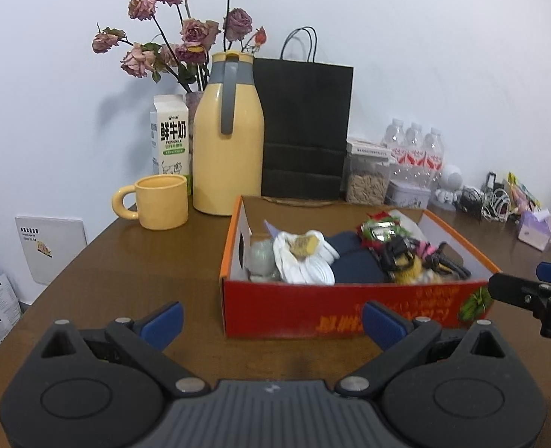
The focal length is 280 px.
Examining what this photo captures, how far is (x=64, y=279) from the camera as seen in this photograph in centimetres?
30.5

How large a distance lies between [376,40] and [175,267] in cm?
74.6

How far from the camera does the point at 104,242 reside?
0.41 meters

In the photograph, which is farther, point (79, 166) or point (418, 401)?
point (79, 166)

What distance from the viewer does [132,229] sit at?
1.513ft

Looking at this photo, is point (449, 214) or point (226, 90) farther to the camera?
point (449, 214)

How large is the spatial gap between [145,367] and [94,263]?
0.37m

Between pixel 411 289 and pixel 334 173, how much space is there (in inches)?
17.63

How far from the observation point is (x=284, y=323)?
0.25 metres

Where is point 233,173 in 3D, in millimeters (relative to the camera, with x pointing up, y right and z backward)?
(93, -78, -510)

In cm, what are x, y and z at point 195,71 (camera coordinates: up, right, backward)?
(34.9, -18.0, -55.3)

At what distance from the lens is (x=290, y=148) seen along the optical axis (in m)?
0.63

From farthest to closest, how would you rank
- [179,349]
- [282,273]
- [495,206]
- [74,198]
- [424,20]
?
[74,198]
[495,206]
[424,20]
[282,273]
[179,349]

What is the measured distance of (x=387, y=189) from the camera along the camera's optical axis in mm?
703

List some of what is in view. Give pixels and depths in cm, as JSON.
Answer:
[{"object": "brown table", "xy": [143, 276], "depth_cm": 34.0}, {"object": "milk carton", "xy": [169, 136], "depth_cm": 56.1}, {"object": "yellow thermos jug", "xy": [228, 140], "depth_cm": 48.1}, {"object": "yellow mug", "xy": [158, 200], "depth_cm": 44.3}, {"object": "black paper bag", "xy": [305, 129], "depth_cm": 61.9}, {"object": "seed jar", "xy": [367, 174], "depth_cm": 64.3}]

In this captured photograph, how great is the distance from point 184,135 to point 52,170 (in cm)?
61.0

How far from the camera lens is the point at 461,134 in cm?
71.3

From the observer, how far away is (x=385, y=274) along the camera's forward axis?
0.30 m
